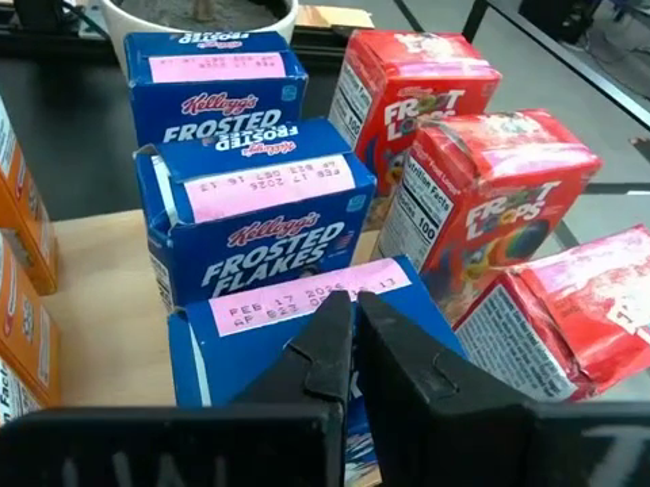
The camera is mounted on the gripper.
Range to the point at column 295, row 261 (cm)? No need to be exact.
Maybe 17 cm.

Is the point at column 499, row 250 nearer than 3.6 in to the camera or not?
no

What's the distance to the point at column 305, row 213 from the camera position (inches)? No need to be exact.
It's 6 in away.

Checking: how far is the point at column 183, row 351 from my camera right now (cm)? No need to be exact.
Estimated at 10 cm.

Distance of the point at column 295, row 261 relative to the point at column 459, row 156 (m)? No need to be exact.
About 0.08 m, straight-line.

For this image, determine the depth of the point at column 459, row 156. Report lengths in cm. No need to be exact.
It's 17 cm away.

